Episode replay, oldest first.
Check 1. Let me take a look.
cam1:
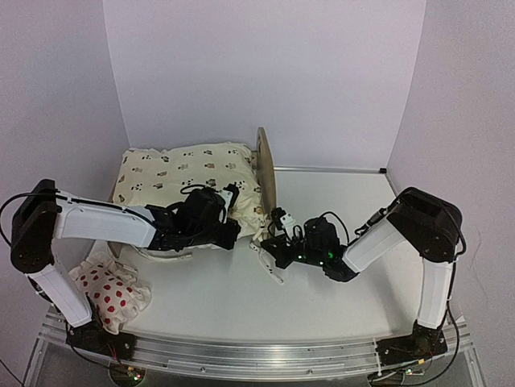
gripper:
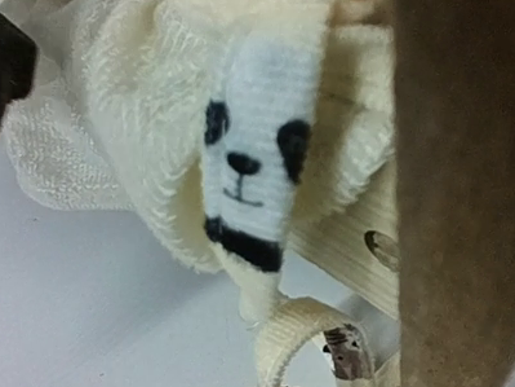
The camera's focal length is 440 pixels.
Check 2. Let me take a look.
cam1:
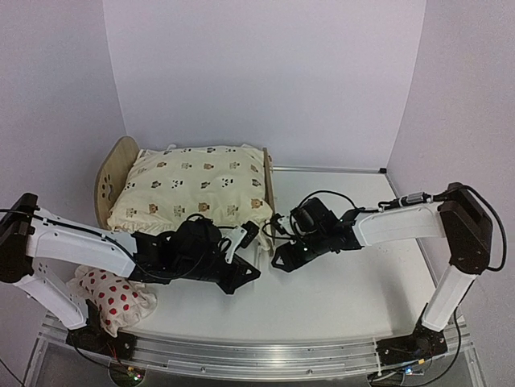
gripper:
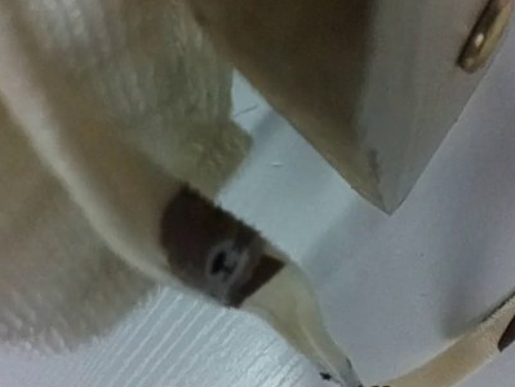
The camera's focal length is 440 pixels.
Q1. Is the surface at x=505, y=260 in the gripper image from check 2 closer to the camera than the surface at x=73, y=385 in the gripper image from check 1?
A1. yes

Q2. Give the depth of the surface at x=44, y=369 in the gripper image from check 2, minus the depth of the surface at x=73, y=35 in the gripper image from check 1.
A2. 8.5 cm

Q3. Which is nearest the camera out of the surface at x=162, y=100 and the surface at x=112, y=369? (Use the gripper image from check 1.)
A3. the surface at x=162, y=100

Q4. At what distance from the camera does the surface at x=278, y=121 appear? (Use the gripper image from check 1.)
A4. 6.0 cm

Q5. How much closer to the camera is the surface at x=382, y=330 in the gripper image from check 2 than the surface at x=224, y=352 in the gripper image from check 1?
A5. 3.6 cm

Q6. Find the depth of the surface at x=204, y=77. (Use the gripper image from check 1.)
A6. 8.3 cm

